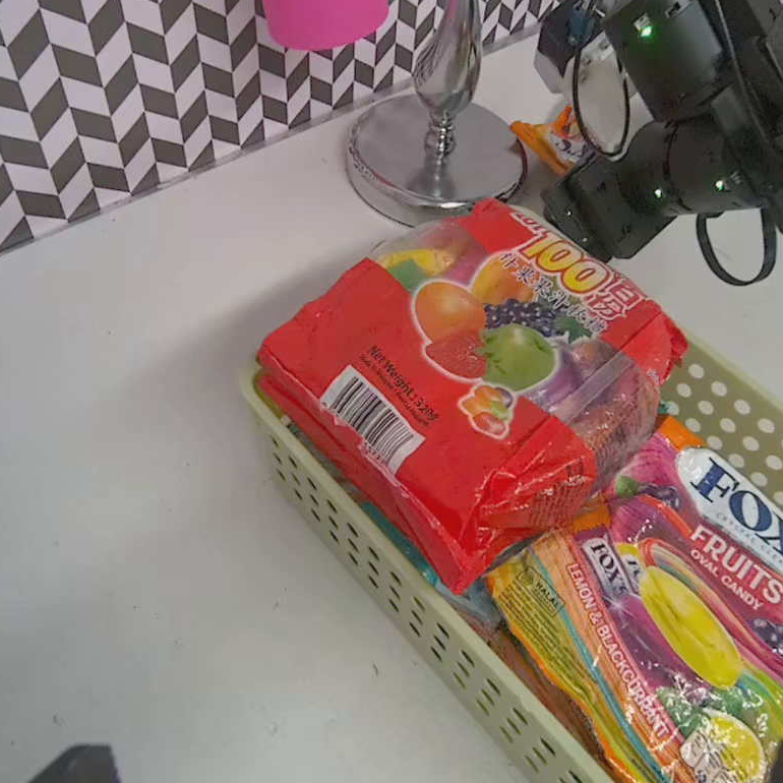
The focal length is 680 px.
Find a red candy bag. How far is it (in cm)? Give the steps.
Location: (471, 371)
Endpoints: (357, 486), (597, 261)
Size in pixels = sqrt((597 - 357)**2 + (486 - 261)**2) = 329 px
True size ~ 16.1 cm
Depth = focal length * true size / size in pixels = 680 * 16.1 / 329 = 33.3 cm
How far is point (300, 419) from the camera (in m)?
0.318
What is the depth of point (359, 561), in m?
0.338
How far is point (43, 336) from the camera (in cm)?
43.9
